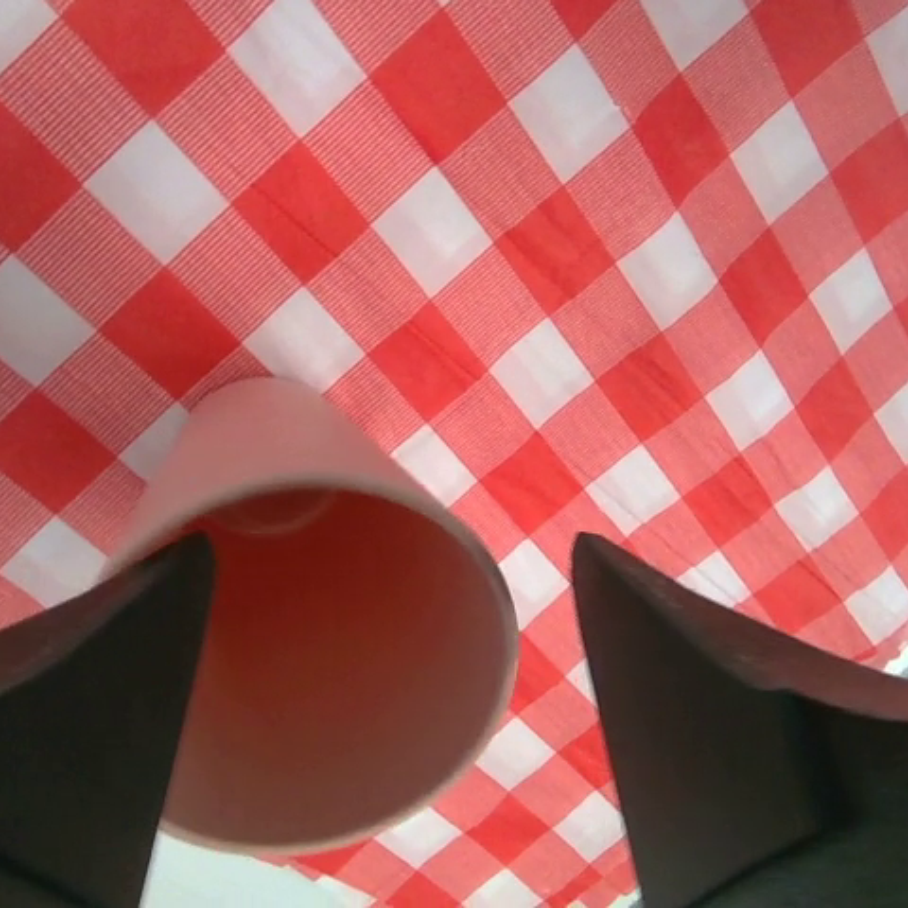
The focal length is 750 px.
- sideways move needed to align with the cup @ (337,681) in inches? Return JSON. Positive means right.
- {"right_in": -0.3}
